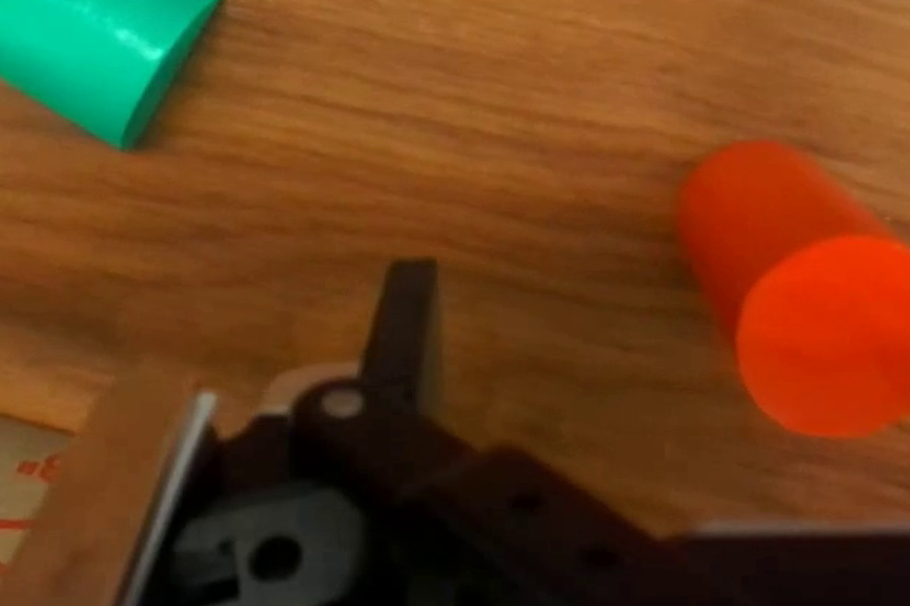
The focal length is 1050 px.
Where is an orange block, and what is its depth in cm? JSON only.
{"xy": [826, 294], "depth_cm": 14.9}
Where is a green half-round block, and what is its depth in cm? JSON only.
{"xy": [97, 9], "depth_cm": 18.0}
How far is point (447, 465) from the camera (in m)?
0.097
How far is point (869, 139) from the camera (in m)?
0.205
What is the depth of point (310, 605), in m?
0.115
